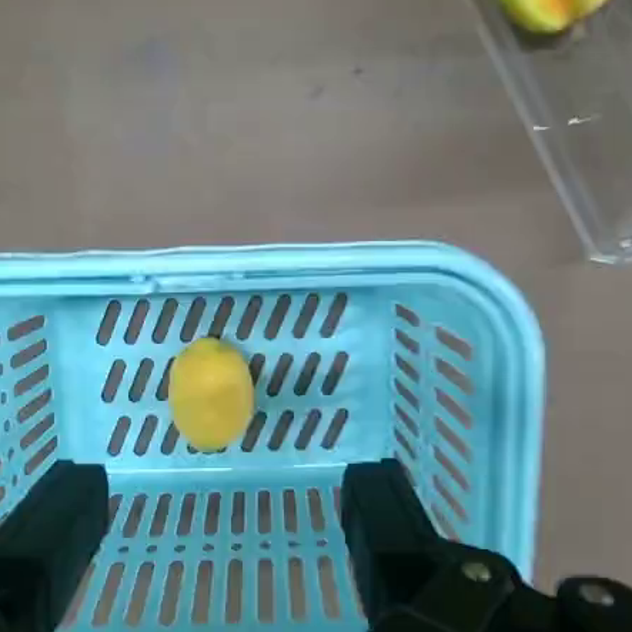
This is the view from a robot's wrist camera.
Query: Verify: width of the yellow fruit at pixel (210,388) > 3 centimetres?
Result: Yes.
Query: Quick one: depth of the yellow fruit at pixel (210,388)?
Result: 381 millimetres.
